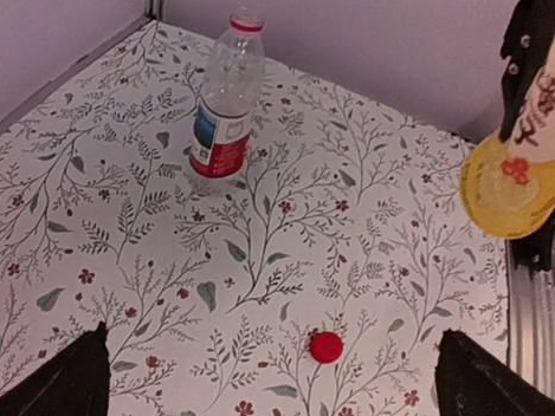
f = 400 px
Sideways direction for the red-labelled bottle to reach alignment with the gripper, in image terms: right.
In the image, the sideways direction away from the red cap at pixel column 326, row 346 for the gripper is left.
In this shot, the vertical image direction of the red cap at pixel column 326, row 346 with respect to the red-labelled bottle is down.
